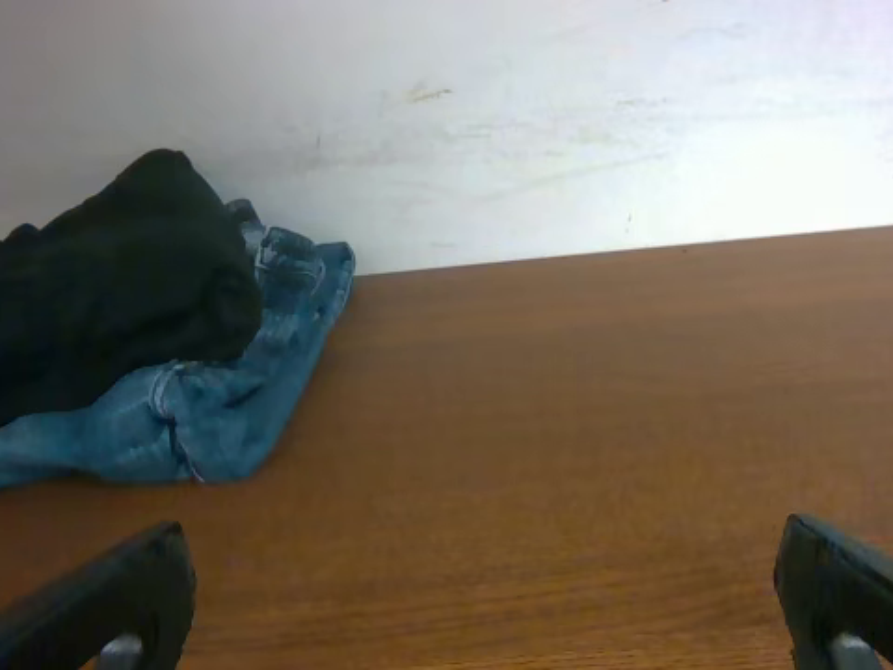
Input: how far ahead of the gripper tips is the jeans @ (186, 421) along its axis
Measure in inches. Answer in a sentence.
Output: The approach depth from the fingertips to the jeans @ (186, 421) is about 8.3in.
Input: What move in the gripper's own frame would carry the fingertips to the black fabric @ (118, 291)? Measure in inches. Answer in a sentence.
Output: Measured from the fingertips in the tool frame, the black fabric @ (118, 291) lies 8.7in left, 2.4in down and 10.3in forward.
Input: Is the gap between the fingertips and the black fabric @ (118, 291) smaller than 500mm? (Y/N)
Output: Y
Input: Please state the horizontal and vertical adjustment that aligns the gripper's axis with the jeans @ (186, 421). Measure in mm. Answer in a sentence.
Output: To center the jeans @ (186, 421) on the tool axis, the gripper moves 170mm left and 120mm down.
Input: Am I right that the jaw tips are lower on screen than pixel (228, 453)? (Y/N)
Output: Y.
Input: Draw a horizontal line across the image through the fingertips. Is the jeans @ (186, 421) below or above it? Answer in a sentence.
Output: The jeans @ (186, 421) appears above the fingertips in the image.
